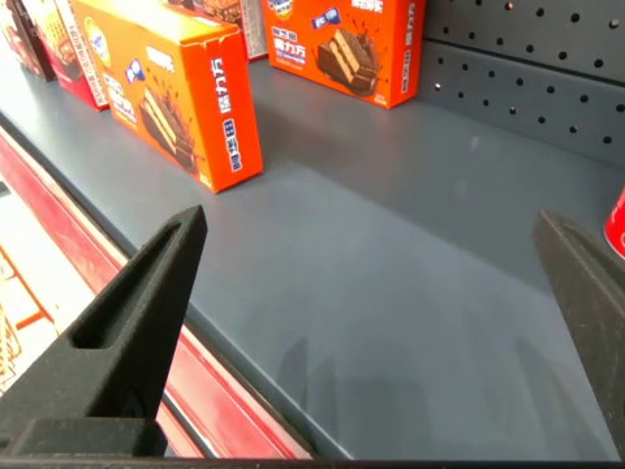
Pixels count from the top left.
3D dist point (x=460, y=274) to point (x=322, y=124): 20.5 centimeters
depth order point (x=460, y=274) vs point (x=130, y=370) - farther: point (x=460, y=274)
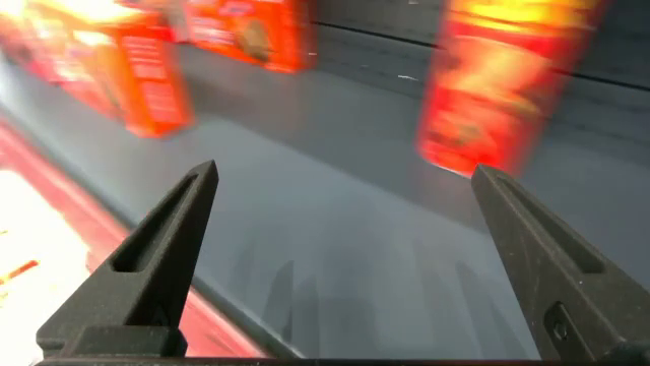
3D dist point (x=375, y=232) to point (x=608, y=265): 16.1 centimeters
depth order point (x=323, y=169) vs point (x=608, y=265) - farther: point (x=323, y=169)
